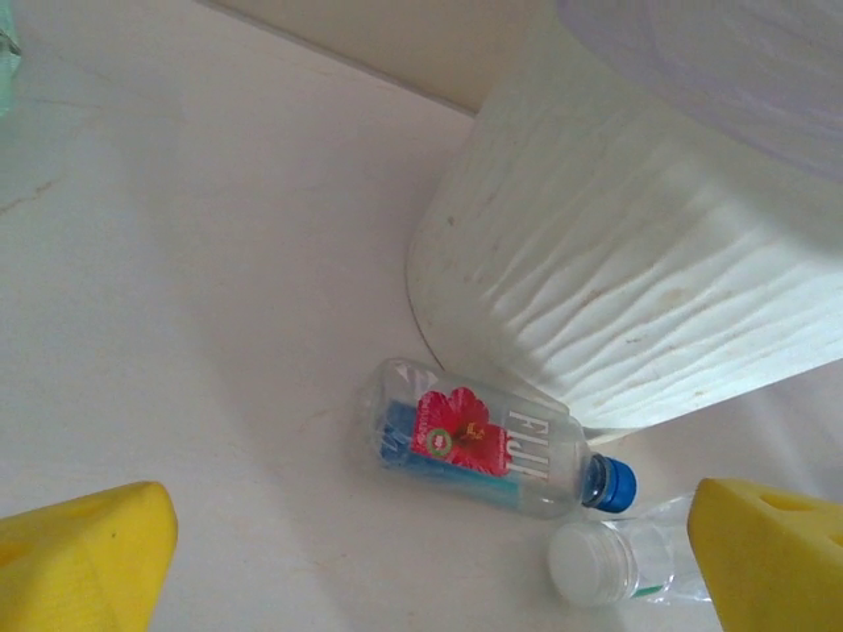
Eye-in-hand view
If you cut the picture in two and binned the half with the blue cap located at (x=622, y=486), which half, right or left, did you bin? right
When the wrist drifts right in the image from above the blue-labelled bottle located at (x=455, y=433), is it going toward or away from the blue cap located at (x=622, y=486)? toward
